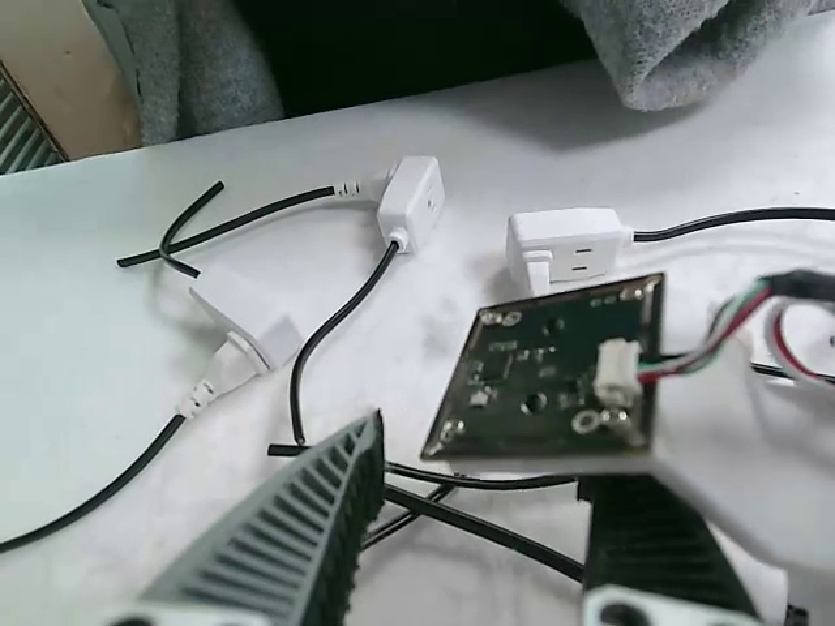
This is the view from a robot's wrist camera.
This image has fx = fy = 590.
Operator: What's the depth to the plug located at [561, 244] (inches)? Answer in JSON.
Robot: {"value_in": 9.8}
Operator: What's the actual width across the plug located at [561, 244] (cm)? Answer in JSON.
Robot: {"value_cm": 3.1}
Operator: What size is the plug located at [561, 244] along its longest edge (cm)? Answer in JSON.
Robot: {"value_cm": 4.9}
